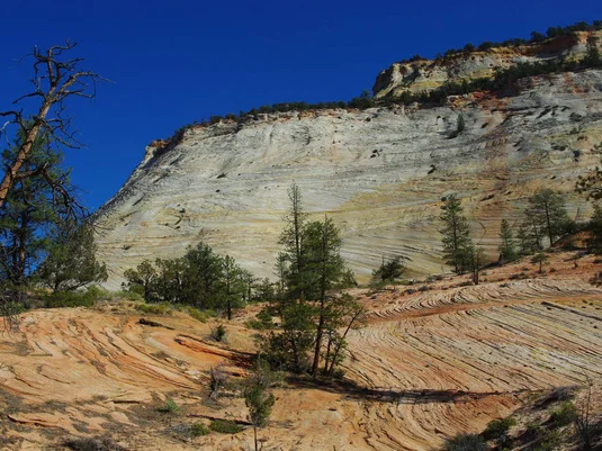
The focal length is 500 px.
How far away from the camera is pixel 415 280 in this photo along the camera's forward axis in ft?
149

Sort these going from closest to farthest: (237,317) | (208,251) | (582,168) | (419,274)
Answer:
1. (237,317)
2. (208,251)
3. (419,274)
4. (582,168)

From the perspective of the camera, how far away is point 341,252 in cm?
5940

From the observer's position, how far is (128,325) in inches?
793

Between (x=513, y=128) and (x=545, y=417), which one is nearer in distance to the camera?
(x=545, y=417)

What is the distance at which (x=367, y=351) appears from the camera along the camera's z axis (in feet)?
78.6

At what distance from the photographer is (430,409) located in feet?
53.3

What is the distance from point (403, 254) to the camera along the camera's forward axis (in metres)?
57.7

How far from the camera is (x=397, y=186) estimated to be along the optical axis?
238 ft

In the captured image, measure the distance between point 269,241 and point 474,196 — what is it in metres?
28.4

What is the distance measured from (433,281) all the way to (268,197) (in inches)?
1404

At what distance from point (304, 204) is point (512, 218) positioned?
26918 millimetres

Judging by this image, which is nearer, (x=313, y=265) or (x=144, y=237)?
(x=313, y=265)

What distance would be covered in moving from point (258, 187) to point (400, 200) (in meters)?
20.9

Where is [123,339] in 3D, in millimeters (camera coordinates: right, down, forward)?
(-6684, 4273, 18650)

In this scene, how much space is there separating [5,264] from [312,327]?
15845mm

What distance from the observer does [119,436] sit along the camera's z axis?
12.2 metres

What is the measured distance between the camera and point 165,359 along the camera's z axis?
18277 millimetres

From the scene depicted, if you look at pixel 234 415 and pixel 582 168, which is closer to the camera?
pixel 234 415

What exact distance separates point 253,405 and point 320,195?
60.3m

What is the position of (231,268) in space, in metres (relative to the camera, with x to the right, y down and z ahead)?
(-5.54, 3.39, 39.44)

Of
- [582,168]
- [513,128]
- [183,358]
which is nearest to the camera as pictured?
[183,358]

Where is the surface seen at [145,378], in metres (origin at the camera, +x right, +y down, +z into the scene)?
(-5.19, 5.11, 16.59)
